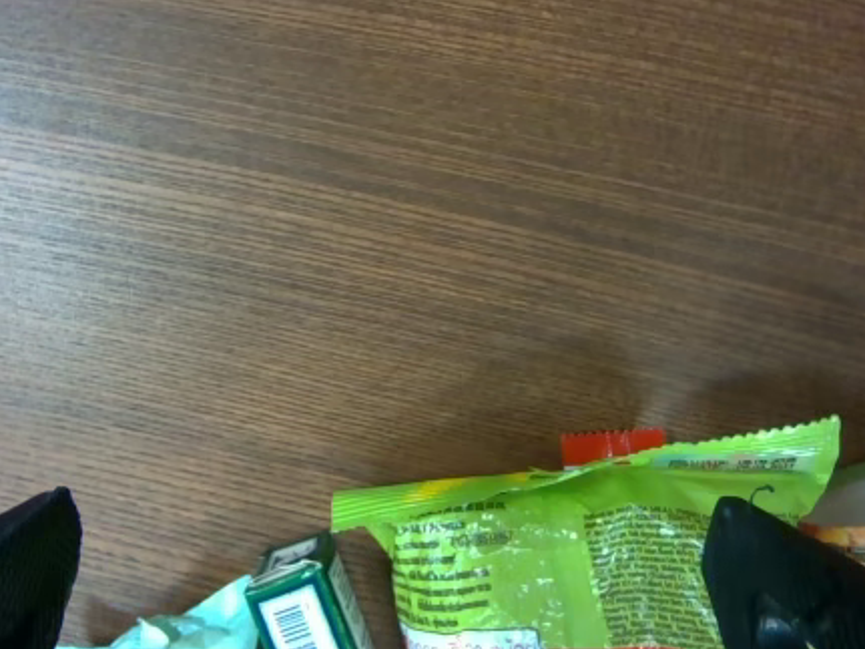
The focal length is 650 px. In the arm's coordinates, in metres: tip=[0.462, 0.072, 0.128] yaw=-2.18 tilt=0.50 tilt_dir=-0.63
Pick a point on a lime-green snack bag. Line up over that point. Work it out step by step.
Lime-green snack bag: at (546, 559)
Spot straight below the gripper: (388, 412)
Gap right in the picture ≈ 0.046 m
Gap up in the picture ≈ -0.036 m
Picture right, in the arm's axes = (cos(yaw), sin(yaw)) = (cos(-2.18), sin(-2.18)) = (-0.572, -0.820)
Picture up, in the arm's axes = (-sin(yaw), cos(yaw)) = (0.820, -0.572)
Move = gap right * picture right + gap up * picture up = 0.046 * (-0.572, -0.820) + (-0.036) * (0.820, -0.572) = (-0.056, -0.017) m
Goal = tip + move = (0.462, 0.072) + (-0.056, -0.017) = (0.406, 0.055) m
Length of the move = sqrt((-0.056)^2 + (-0.017)^2) = 0.059 m
Lined up already (within 0.02 m)? 0.059 >= 0.02, so no
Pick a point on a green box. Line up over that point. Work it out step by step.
Green box: at (302, 599)
Spot straight below the gripper: (388, 412)
Gap right in the picture ≈ -0.025 m
Gap up in the picture ≈ -0.053 m
Picture right, in the arm's axes = (cos(yaw), sin(yaw)) = (cos(-2.18), sin(-2.18)) = (-0.572, -0.820)
Picture up, in the arm's axes = (-sin(yaw), cos(yaw)) = (0.820, -0.572)
Move = gap right * picture right + gap up * picture up = -0.025 * (-0.572, -0.820) + (-0.053) * (0.820, -0.572) = (-0.029, 0.051) m
Goal = tip + move = (0.462, 0.072) + (-0.029, 0.051) = (0.433, 0.123) m
Length of the move = sqrt((-0.029)^2 + 0.051^2) = 0.059 m
Lined up already (within 0.02 m)? 0.059 >= 0.02, so no
